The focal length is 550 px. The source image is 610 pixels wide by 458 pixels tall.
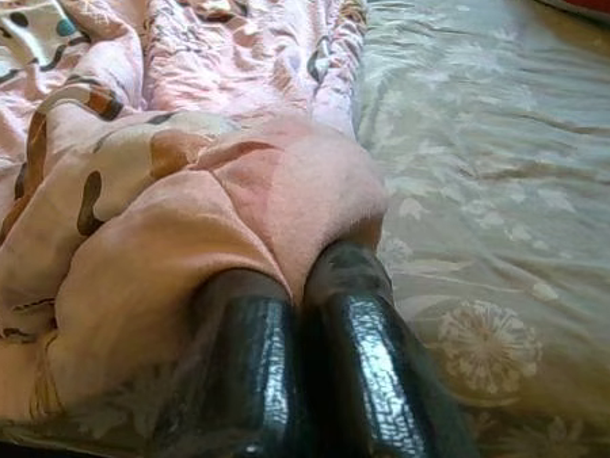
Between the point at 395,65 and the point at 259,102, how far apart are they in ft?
0.872

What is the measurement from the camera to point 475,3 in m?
0.971

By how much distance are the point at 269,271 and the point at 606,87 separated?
91.0cm

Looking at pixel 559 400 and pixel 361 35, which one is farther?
pixel 361 35

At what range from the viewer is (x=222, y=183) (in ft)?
0.326

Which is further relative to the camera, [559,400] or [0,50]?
[0,50]

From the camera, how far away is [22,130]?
1.662 ft

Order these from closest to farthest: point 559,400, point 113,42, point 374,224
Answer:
point 374,224 → point 559,400 → point 113,42

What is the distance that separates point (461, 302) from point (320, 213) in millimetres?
420

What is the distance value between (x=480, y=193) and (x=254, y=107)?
260 mm

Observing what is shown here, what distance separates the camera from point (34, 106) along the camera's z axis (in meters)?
0.532

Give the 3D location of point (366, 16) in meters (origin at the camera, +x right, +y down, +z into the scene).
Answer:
(0.090, -0.319, 0.843)

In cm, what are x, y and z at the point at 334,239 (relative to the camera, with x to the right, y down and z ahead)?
(0.5, 0.2, 9.3)

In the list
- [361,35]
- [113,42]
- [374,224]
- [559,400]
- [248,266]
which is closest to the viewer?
[248,266]

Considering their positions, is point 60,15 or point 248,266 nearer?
point 248,266

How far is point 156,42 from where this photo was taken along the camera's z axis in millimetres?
628

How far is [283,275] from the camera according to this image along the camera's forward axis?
3.20 inches

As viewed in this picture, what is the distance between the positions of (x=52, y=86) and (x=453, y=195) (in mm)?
446

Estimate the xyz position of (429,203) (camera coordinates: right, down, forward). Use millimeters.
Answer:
(126, -25, 574)

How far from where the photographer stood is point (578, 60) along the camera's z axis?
0.886m

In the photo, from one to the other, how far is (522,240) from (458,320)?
134 mm

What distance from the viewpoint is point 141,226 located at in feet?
0.323

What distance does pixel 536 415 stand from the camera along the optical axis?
46.4 cm
